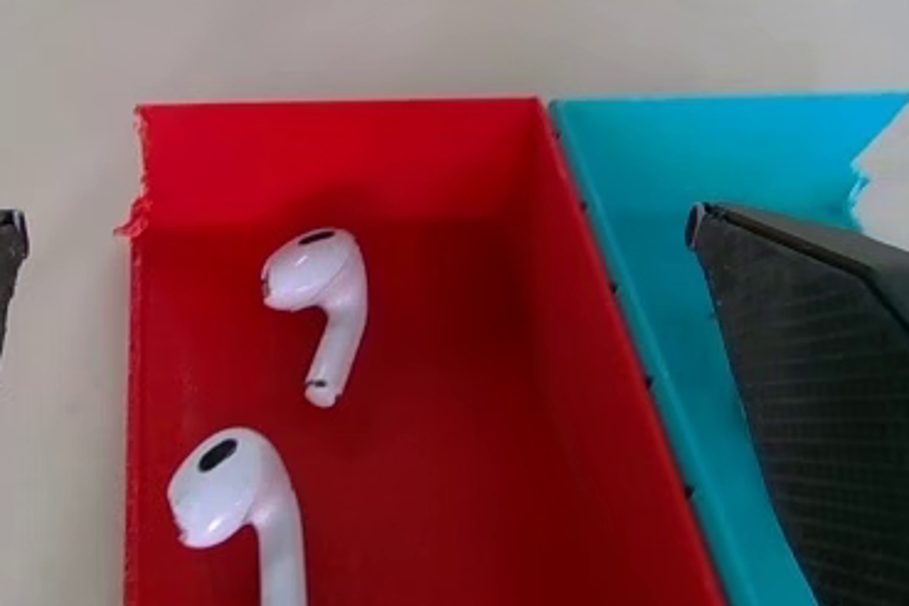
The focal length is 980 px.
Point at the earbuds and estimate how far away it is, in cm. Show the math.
Position in the image: (321, 301)
Endpoints: (296, 240), (351, 363)
Size in the image = √((351 - 296)² + (363 - 240)²) = 135 px
True size ≈ 2.6 cm
Depth = focal length · true size / size in the image = 980 · 2.6 / 135 = 18.9 cm
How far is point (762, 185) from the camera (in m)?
0.214
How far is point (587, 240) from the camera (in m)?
0.172
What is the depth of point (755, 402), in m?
0.090
